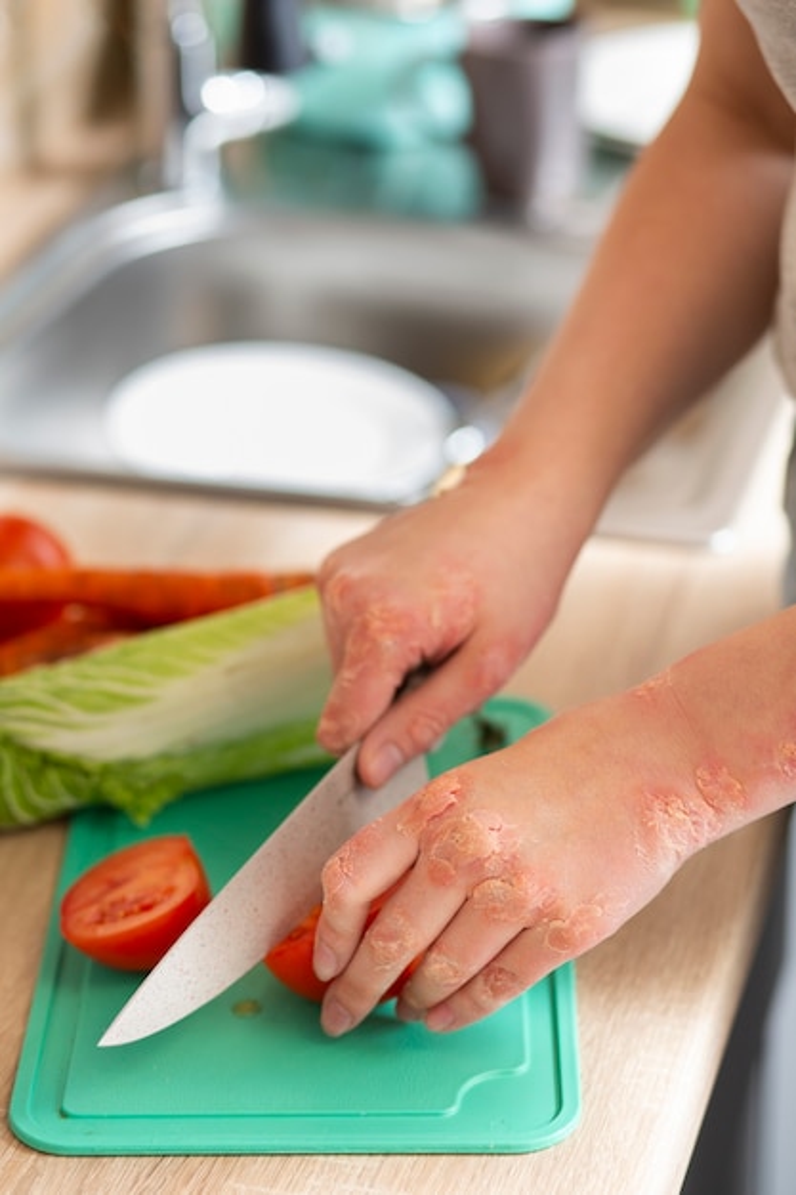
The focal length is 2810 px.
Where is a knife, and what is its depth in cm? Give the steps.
Pixel: (262, 900)
Opposite edges: (117, 1045), (415, 758)
Apparent size = sqrt((415 - 117)^2 + (1045 - 758)^2) = 414 px
Real size ≈ 16.8 cm
Distance from the camera = focal length * real size / apparent size = 2810 * 16.8 / 414 = 114.0 cm
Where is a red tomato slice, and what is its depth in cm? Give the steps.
Pixel: (302, 959)
Opposite edges: (264, 961), (418, 959)
Apparent size = sqrt((418 - 264)^2 + (961 - 959)^2) = 154 px
Real size ≈ 6.4 cm
Distance from the camera = focal length * real size / apparent size = 2810 * 6.4 / 154 = 116.8 cm
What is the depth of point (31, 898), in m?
1.236
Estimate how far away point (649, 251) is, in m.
1.314
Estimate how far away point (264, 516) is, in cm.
152.5
